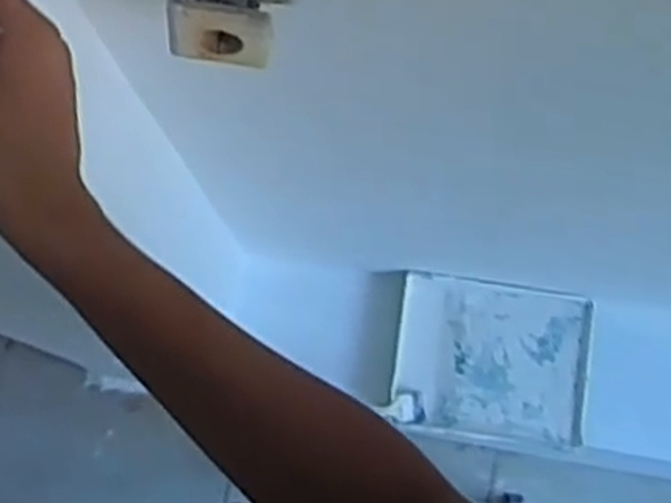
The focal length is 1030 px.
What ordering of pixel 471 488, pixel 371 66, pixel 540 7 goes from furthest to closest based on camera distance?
pixel 471 488
pixel 371 66
pixel 540 7

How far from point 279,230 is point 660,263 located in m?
0.68

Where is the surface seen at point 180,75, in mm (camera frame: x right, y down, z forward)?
(-261, -298, 1763)

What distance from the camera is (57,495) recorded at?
2.36 metres

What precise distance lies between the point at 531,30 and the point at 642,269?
51.7 cm

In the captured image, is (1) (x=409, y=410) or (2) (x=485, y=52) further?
(1) (x=409, y=410)

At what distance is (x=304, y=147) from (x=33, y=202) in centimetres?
138.7

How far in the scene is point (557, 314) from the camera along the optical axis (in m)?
1.86

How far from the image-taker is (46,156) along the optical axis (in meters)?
0.46

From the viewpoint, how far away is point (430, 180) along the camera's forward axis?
1779mm

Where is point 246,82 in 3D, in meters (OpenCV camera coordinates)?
(-0.152, -0.291, 1.782)

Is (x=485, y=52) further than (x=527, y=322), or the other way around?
(x=527, y=322)

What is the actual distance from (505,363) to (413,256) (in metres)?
0.26

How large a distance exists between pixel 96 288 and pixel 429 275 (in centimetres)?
142.2

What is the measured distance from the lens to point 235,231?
6.259 ft

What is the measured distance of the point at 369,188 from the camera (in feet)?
6.03

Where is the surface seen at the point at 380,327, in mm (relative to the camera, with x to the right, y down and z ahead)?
(82, 137, 1858)

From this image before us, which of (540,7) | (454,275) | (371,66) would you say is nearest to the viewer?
(540,7)

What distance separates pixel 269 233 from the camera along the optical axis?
74.96 inches

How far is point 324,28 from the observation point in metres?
1.70

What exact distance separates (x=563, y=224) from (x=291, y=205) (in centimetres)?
48.6

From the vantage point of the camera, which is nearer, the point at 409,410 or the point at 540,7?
the point at 540,7

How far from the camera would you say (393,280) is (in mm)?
1871
